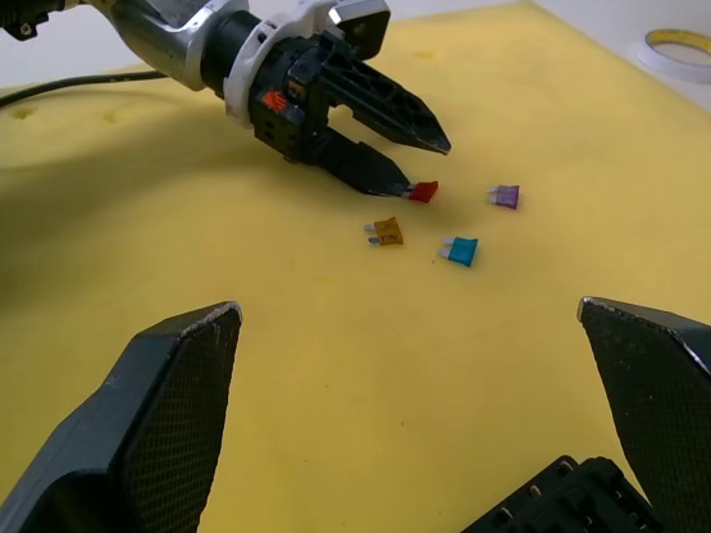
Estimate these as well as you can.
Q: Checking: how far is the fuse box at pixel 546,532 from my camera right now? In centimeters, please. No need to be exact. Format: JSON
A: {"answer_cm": 15}
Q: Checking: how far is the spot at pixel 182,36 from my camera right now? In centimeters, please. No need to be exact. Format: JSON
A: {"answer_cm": 28}
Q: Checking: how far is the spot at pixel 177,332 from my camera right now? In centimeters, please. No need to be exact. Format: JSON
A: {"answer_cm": 8}
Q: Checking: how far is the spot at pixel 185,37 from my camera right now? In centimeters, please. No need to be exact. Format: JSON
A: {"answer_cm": 28}
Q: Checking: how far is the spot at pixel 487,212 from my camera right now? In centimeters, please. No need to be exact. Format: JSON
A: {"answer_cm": 29}
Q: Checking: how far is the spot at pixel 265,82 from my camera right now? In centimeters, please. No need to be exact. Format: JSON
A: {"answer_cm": 27}
